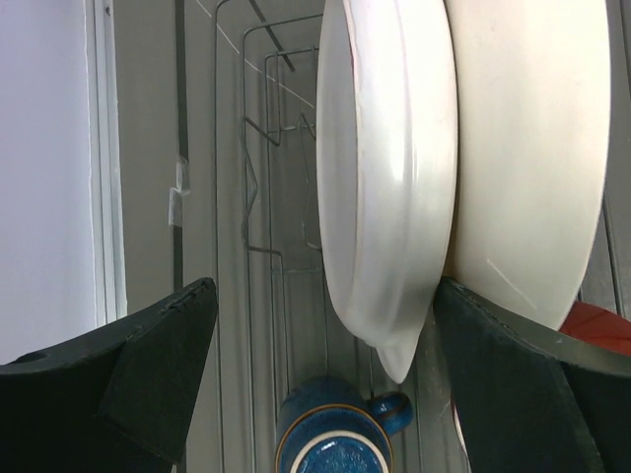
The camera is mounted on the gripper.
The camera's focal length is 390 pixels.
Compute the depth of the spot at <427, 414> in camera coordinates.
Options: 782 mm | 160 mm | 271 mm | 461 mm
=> 271 mm
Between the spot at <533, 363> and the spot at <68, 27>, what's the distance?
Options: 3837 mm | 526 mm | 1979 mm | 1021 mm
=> 526 mm
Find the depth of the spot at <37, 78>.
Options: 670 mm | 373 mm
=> 373 mm
